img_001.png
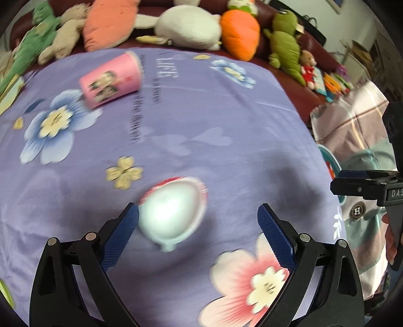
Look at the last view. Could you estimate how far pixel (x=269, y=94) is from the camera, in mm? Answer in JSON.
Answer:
{"estimate_mm": 347}
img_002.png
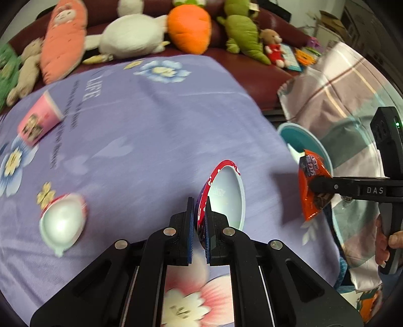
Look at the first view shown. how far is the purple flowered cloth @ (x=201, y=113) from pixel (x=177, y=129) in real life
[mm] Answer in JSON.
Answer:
{"estimate_mm": 56}
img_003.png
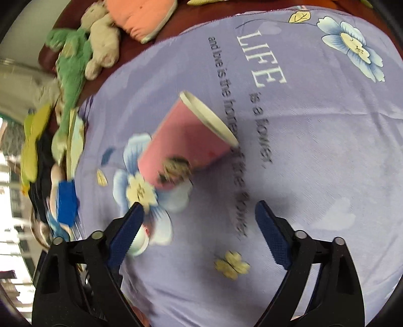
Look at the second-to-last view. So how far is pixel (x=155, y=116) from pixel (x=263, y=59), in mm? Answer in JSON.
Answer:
{"estimate_mm": 776}
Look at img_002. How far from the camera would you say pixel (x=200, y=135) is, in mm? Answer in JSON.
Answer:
{"estimate_mm": 229}
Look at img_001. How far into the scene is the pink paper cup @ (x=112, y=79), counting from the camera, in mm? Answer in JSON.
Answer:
{"estimate_mm": 165}
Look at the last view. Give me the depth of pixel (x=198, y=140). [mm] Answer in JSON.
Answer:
{"estimate_mm": 118}
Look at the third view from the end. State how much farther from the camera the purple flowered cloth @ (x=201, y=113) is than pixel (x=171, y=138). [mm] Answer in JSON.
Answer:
{"estimate_mm": 40}
